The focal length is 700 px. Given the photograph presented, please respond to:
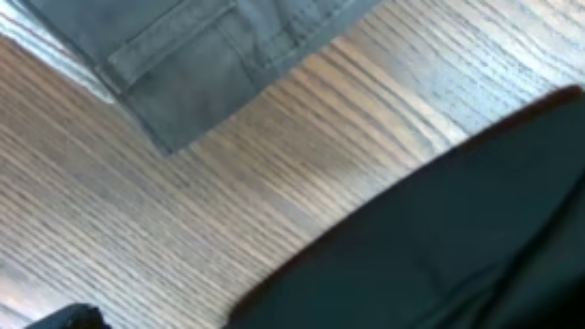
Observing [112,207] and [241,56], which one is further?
[112,207]

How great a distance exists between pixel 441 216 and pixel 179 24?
5.65 inches

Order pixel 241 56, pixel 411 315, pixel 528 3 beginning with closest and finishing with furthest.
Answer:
1. pixel 241 56
2. pixel 528 3
3. pixel 411 315

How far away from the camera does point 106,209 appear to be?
12.59 inches

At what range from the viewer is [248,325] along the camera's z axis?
32.1 centimetres

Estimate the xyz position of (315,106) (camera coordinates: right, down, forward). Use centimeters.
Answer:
(1.0, -2.5, 30.6)

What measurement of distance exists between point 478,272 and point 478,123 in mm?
66

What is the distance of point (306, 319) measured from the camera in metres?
0.318

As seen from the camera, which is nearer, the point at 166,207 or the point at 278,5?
the point at 278,5

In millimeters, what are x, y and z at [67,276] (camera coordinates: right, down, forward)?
(-91, 46, 327)

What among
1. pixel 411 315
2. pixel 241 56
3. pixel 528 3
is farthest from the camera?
pixel 411 315

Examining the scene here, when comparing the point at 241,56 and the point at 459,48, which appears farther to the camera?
the point at 459,48

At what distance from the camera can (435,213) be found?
308mm

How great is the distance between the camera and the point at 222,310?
32.7 centimetres

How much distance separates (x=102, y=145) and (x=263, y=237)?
0.077 meters

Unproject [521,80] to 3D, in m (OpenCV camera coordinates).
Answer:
(0.102, -0.037, 0.299)

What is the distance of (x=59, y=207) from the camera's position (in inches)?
12.62

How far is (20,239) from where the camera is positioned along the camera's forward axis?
1.063ft

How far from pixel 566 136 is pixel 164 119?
6.76 inches

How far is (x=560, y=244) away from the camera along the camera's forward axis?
0.299 metres

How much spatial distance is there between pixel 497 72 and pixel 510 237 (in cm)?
7.4

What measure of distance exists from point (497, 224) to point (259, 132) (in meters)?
0.112

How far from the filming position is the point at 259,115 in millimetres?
308
